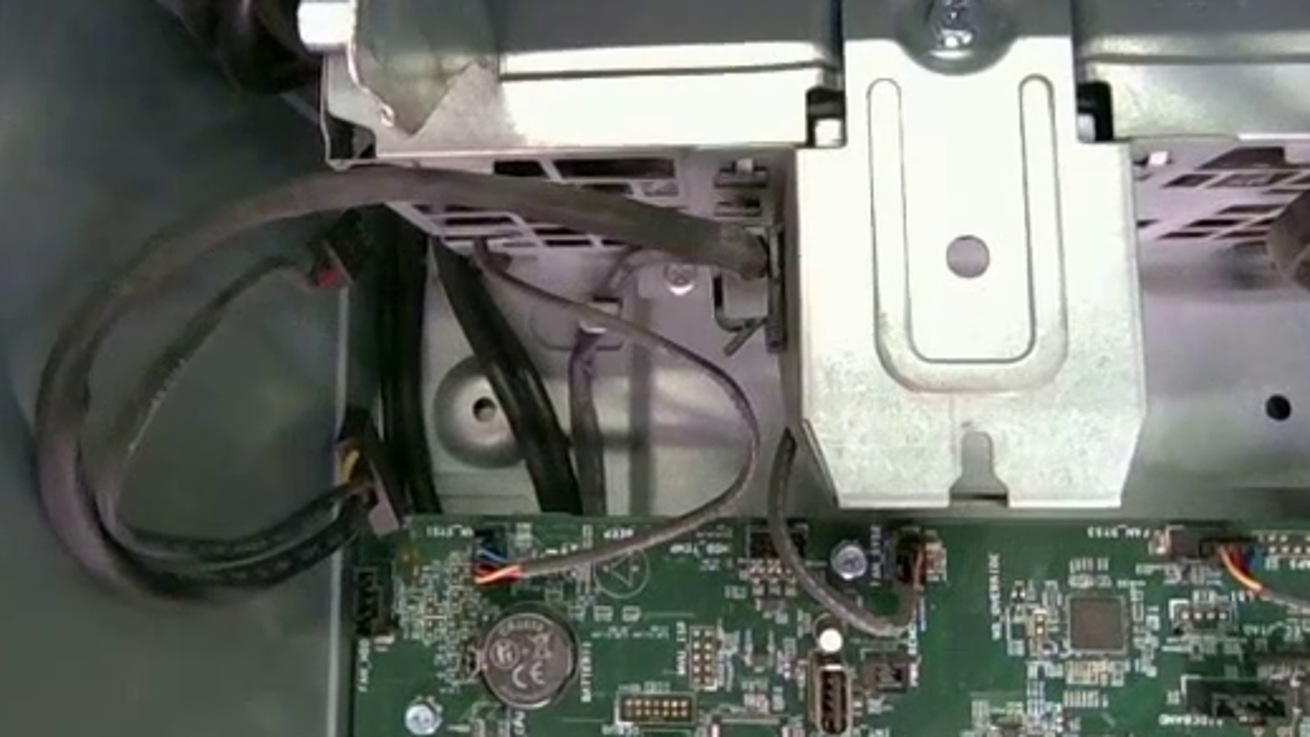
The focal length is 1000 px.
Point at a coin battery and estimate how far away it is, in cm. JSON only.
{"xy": [528, 652], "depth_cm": 21.4}
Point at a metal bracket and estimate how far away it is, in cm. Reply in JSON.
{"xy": [965, 273], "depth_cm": 14.0}
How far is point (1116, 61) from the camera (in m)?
0.14
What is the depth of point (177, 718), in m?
0.15
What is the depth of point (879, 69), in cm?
14.5
